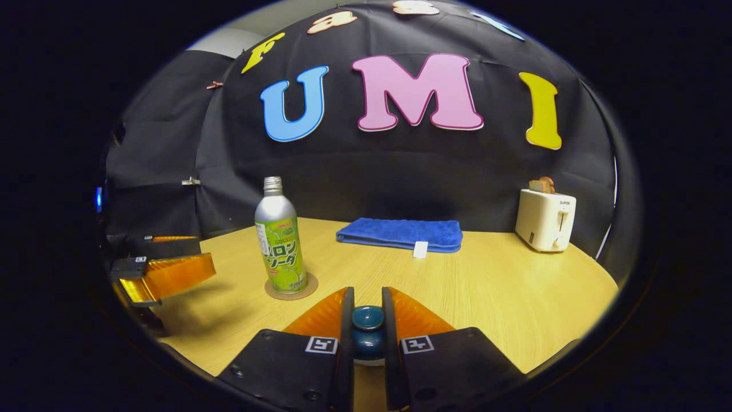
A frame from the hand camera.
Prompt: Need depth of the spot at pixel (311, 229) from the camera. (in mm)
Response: 655mm or so.

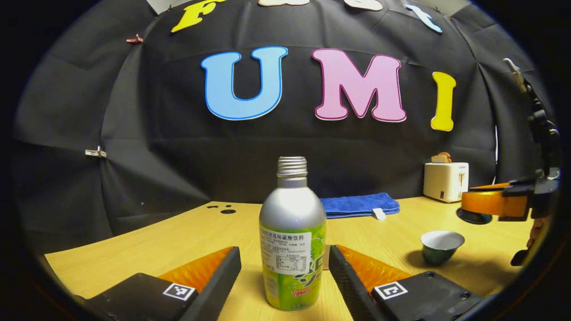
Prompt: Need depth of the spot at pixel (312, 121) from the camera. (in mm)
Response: 595mm or so.

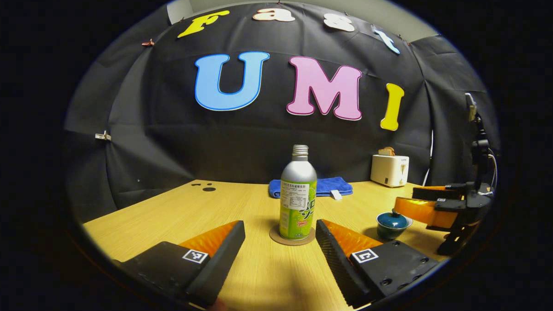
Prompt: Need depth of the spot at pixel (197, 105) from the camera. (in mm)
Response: 507mm or so.

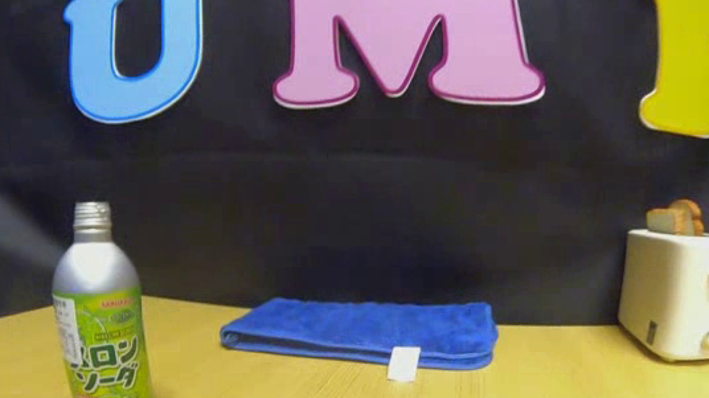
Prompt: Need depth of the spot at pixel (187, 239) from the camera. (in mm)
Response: 718mm or so.

